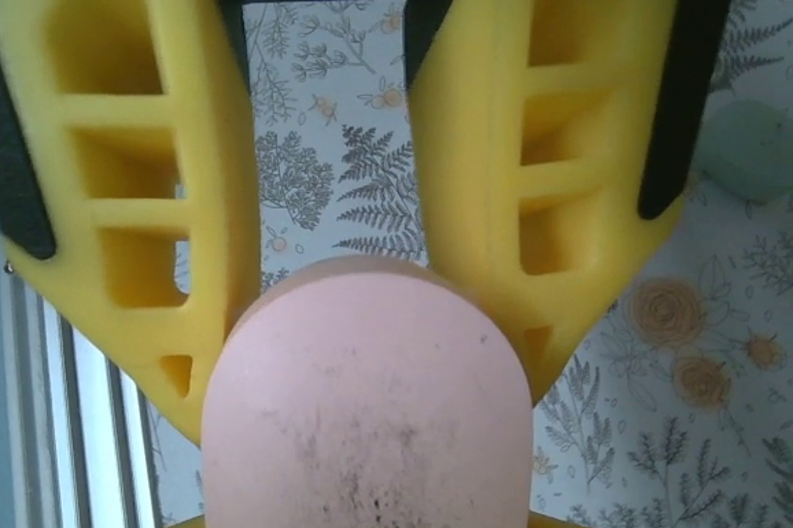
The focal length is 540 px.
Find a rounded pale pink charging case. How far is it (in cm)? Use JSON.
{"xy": [368, 418], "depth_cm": 5.9}
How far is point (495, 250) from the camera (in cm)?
6.6
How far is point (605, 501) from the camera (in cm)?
28.3
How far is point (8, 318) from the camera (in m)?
0.349
